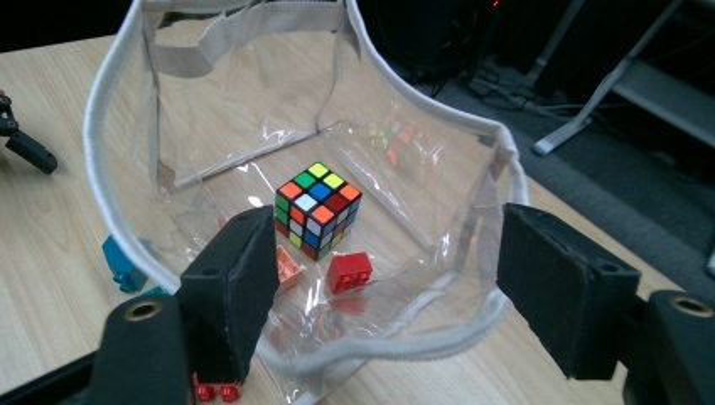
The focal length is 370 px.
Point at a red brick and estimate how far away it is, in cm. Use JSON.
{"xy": [351, 272], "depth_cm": 30.8}
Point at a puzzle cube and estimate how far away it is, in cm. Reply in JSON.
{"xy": [317, 208], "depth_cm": 31.3}
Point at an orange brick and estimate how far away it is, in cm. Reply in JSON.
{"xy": [289, 267], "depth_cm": 31.7}
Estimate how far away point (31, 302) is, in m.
0.28
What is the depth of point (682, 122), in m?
1.52
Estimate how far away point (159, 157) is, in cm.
30.9
